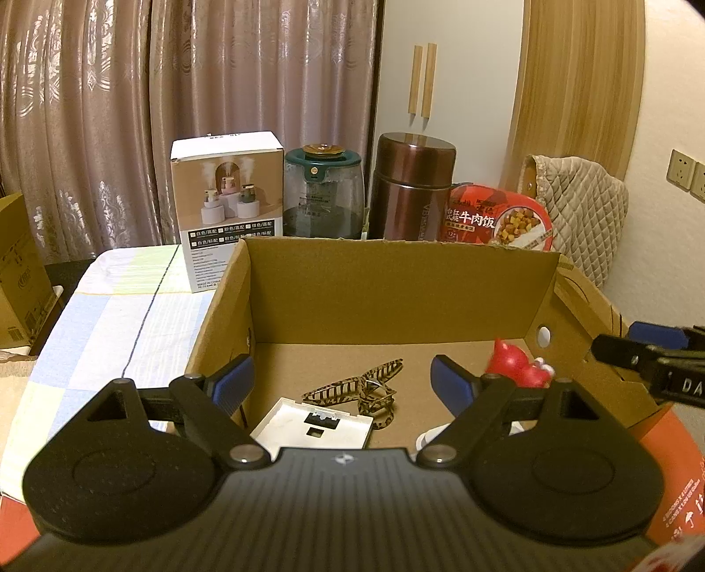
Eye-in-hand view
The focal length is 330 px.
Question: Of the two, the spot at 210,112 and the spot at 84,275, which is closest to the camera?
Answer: The spot at 84,275.

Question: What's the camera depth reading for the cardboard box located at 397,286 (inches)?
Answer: 12.2 inches.

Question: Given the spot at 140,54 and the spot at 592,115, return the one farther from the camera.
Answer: The spot at 140,54.

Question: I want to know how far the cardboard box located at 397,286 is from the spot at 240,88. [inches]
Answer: 44.6 inches.

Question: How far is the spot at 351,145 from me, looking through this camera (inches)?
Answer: 50.7 inches.

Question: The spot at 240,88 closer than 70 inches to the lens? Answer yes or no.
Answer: Yes.

